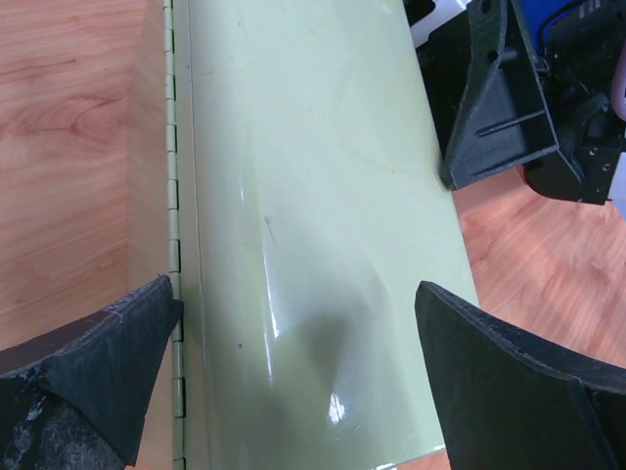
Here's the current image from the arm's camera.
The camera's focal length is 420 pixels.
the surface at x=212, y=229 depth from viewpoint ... 14.5cm
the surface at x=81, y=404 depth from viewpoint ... 8.2cm
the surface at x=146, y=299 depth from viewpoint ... 12.0cm
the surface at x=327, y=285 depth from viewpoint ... 15.3cm
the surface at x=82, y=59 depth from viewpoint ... 34.7cm
